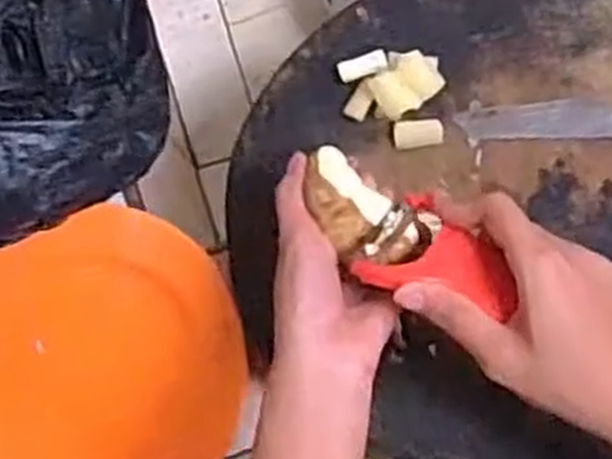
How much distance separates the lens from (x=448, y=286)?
0.439 metres

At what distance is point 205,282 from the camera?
0.623 metres

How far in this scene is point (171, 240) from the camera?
63.0cm

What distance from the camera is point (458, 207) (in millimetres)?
447

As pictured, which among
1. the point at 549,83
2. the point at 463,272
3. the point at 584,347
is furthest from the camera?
the point at 549,83

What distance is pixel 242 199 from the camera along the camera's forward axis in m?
0.591

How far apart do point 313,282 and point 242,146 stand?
0.573 feet

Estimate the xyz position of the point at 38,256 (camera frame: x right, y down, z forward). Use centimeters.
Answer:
(-16.9, 1.7, 63.6)

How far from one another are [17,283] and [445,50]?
0.314 m

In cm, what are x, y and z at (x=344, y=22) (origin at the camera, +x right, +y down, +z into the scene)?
(2.5, -13.4, 60.7)

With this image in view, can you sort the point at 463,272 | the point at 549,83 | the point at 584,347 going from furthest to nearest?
the point at 549,83 > the point at 463,272 > the point at 584,347

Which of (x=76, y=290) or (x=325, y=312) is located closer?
(x=325, y=312)

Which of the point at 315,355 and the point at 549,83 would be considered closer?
the point at 315,355

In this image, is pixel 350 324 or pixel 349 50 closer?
pixel 350 324

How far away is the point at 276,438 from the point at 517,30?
31.3 cm

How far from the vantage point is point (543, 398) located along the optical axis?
40.4 cm

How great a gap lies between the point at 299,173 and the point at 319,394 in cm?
11.9

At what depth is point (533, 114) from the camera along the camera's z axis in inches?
22.76

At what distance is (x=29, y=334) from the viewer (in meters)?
0.638

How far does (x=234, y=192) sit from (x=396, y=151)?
0.104 metres

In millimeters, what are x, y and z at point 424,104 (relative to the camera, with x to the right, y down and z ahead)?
(75, -79, 588)

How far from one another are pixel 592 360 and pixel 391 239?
11.9cm

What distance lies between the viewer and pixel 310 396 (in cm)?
44.3
